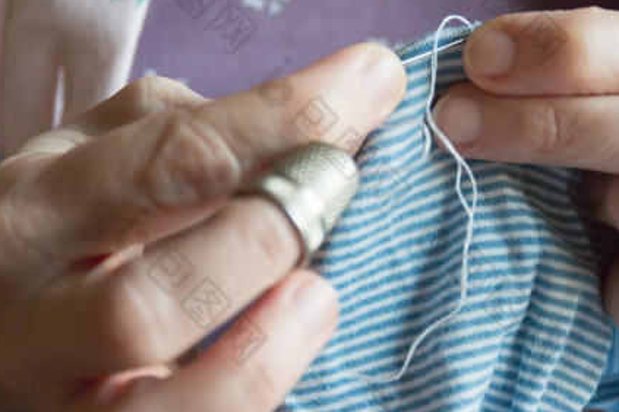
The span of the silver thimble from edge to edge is 2 centimetres.
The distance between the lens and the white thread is 18 centimetres.
